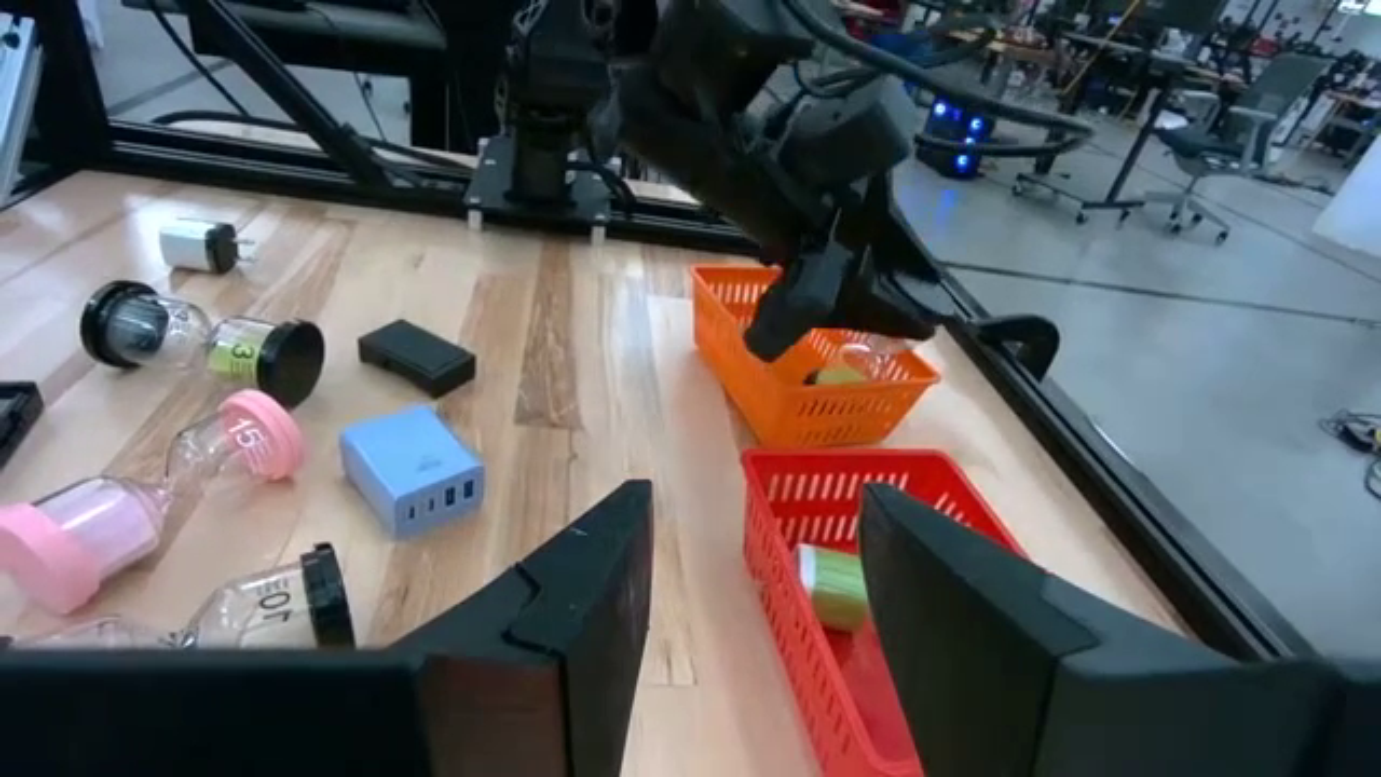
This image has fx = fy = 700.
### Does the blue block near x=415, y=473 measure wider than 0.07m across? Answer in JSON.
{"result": false}

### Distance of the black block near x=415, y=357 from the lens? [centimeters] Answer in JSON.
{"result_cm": 41.0}

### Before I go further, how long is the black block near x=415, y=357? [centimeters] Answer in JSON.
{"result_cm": 6.6}

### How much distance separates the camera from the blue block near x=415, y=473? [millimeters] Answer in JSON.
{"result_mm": 315}

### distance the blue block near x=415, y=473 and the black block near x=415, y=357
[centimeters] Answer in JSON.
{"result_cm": 11.7}

